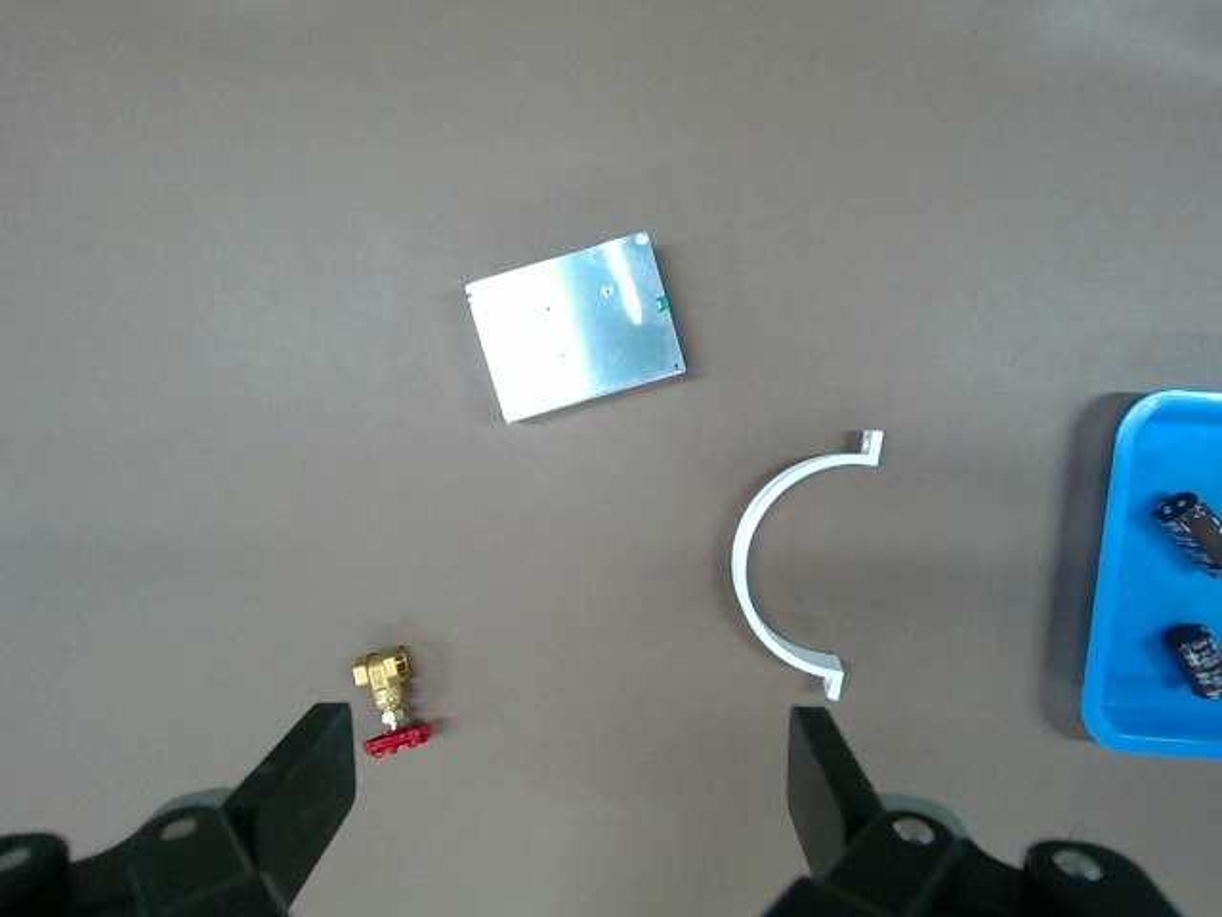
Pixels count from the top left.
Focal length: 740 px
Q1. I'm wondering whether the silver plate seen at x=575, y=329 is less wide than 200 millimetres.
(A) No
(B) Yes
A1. B

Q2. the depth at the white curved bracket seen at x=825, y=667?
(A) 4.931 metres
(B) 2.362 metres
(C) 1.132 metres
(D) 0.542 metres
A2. D

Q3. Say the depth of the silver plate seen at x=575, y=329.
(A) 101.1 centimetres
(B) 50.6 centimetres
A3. B

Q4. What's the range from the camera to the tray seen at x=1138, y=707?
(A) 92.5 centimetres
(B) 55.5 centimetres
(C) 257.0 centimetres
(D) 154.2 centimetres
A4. B

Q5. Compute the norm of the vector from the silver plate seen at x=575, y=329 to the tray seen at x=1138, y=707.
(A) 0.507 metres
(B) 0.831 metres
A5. A

